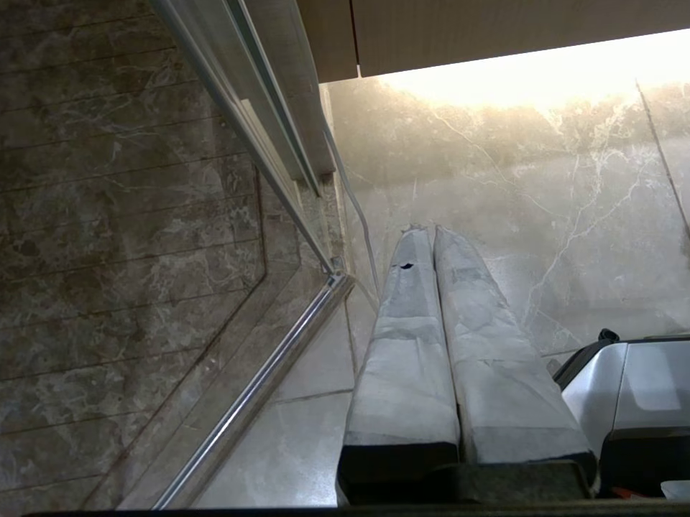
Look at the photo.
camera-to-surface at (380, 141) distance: 816 millimetres
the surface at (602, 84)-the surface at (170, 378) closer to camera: the surface at (170, 378)
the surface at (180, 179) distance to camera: 799 millimetres
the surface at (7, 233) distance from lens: 794 millimetres
